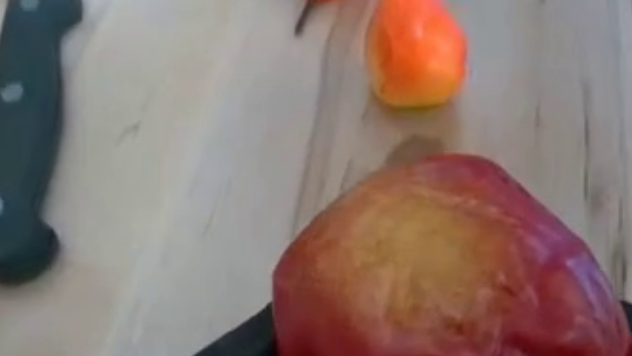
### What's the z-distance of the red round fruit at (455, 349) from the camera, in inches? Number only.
2.9

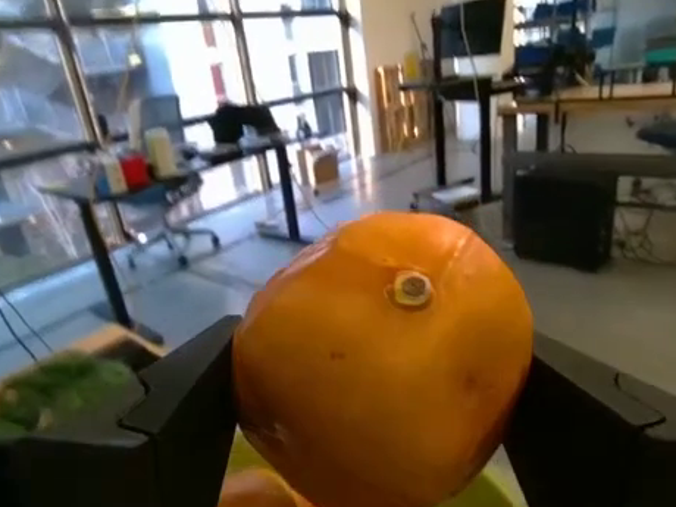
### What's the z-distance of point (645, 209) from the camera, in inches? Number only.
114.6

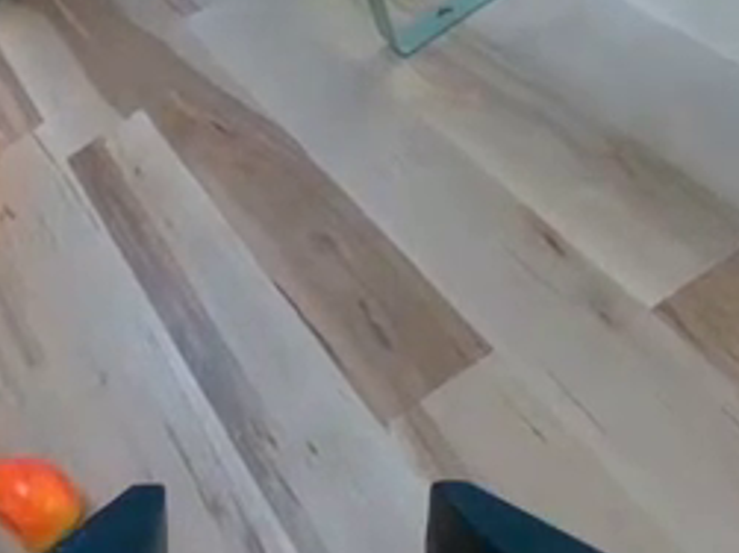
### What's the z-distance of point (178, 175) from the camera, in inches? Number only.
16.6

